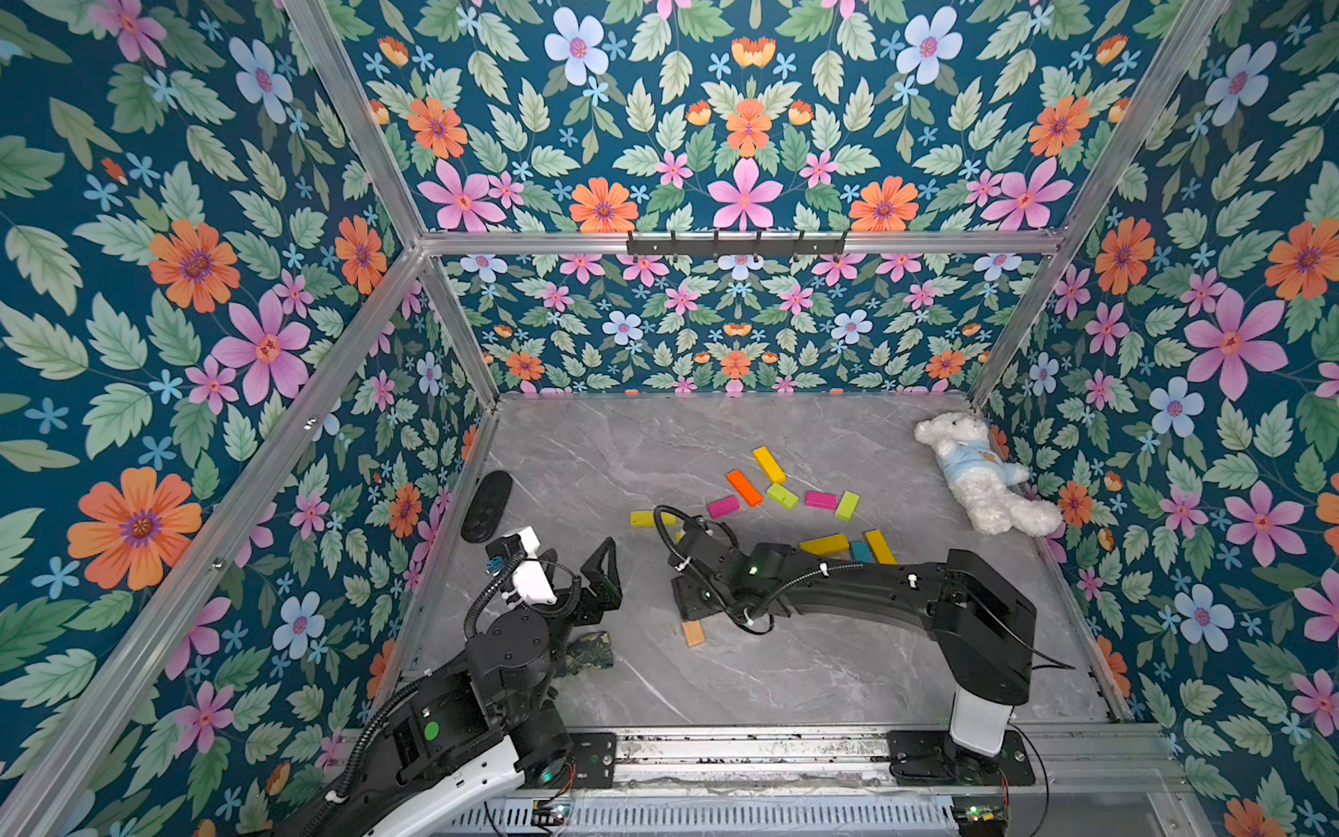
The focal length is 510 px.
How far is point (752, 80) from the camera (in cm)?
75.9
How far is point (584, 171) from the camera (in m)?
0.86
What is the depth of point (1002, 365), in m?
1.16
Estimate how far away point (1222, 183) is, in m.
0.68
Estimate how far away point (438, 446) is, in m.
1.07
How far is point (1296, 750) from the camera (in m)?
0.60
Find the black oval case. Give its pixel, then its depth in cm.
(489, 502), 100.8 cm
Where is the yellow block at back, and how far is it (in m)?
(767, 462), 1.093 m
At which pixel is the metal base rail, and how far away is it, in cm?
(1113, 759), 76.3 cm
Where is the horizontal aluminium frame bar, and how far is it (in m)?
(427, 243), 0.947 m
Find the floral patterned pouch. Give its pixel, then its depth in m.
(598, 651), 0.834 m
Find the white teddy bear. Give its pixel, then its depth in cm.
(967, 455), 99.2 cm
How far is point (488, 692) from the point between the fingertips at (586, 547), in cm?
22.5
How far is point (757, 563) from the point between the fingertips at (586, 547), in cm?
22.8
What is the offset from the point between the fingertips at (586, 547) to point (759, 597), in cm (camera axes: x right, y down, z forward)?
22.1, 4.1, -8.4
